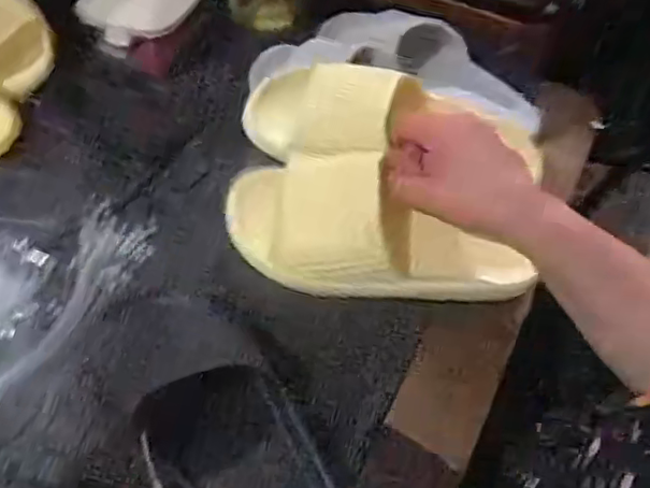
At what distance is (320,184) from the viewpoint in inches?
20.11

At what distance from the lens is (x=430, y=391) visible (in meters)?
0.50

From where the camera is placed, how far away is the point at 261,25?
744mm

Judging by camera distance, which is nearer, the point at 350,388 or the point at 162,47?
the point at 350,388

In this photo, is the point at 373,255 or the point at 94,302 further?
the point at 94,302

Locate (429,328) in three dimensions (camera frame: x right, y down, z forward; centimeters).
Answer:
(8.4, 6.8, 52.5)

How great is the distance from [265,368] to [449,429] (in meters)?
0.14

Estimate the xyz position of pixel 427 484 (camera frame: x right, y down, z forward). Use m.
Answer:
(0.072, 0.168, 0.457)

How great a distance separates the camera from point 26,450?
46.3cm

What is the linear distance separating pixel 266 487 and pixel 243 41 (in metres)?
0.50

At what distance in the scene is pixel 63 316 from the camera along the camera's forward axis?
0.53 m

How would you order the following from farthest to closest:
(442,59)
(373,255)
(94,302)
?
(442,59), (94,302), (373,255)

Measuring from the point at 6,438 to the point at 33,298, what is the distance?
113 mm

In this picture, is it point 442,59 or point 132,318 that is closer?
point 132,318

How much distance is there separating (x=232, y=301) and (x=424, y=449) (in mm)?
192

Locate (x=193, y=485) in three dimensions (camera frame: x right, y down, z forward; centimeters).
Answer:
(-8.6, 15.9, 43.3)

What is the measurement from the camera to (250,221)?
1.698ft

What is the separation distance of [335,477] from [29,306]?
27.7 centimetres

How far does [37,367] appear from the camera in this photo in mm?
503

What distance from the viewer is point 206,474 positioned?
17.36 inches

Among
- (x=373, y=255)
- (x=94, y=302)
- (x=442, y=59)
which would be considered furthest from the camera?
(x=442, y=59)

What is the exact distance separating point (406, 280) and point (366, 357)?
71mm

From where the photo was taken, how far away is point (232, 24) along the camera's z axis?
0.74 metres
